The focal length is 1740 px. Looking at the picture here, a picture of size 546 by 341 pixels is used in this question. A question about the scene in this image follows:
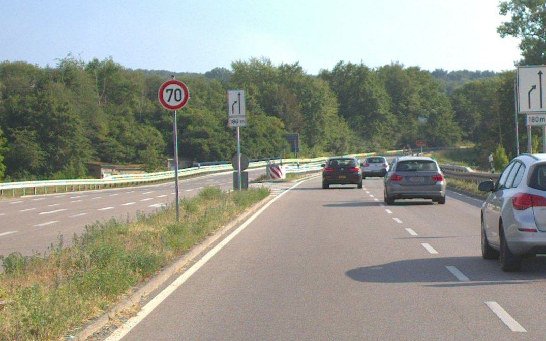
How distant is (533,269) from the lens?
68.5 ft

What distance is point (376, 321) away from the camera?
15843mm

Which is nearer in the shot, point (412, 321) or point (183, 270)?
point (412, 321)

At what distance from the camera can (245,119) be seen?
59431 mm

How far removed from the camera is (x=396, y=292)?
1909 centimetres

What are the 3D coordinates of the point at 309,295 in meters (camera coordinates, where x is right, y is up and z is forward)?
(0.40, -1.34, 18.86)

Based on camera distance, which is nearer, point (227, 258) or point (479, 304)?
point (479, 304)

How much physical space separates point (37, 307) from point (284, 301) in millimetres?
3559

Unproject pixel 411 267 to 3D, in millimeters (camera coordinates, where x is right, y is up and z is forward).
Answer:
(1850, -1292, 23258)

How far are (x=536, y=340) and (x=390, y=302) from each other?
3.88 meters

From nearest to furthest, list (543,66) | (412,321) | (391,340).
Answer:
1. (391,340)
2. (412,321)
3. (543,66)

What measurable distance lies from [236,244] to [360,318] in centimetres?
1354

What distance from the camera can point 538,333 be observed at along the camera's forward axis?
14.6 meters

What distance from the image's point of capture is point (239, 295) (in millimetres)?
19041

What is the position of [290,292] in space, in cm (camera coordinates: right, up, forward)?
(19, -134, 1915)

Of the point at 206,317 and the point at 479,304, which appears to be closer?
the point at 206,317

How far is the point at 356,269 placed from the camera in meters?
22.8

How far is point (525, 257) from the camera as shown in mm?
20571

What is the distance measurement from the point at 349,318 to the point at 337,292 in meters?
2.95

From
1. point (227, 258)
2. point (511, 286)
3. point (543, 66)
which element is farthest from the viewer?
point (543, 66)

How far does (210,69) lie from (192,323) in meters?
19.1

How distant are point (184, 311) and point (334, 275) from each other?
5100mm

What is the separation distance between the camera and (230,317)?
642 inches
